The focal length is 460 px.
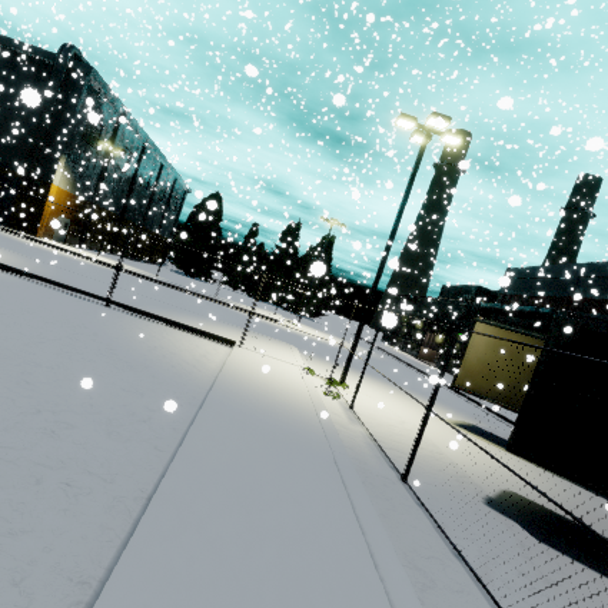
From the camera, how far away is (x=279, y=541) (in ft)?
15.5

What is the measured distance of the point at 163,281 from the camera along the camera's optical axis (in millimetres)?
38753

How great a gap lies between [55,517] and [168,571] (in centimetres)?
124

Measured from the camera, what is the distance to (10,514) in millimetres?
3846

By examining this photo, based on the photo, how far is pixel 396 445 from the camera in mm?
11173

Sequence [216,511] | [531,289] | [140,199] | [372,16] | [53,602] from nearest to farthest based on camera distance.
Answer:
1. [53,602]
2. [216,511]
3. [372,16]
4. [531,289]
5. [140,199]

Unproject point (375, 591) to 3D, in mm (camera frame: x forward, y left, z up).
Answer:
(4531, -683, -2822)

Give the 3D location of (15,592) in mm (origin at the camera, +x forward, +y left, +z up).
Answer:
(3087, 2060, -2055)

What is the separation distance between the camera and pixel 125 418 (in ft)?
22.5

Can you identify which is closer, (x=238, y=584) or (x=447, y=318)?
(x=238, y=584)

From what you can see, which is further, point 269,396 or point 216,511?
point 269,396

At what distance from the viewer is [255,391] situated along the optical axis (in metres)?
10.9

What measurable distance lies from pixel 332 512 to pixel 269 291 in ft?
212

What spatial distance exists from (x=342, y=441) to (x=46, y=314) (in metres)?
8.55

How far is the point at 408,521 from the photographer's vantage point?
6.91 metres

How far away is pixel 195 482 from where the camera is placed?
5320 mm

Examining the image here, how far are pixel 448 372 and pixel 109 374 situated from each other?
43.0 metres

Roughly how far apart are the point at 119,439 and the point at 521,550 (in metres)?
6.47

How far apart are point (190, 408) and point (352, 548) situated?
431 cm

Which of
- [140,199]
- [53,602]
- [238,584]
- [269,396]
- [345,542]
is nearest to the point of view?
[53,602]

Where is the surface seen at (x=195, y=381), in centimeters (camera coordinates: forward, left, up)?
(1050, 257, -181)

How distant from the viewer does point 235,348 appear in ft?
53.4

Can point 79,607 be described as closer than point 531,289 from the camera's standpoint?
Yes
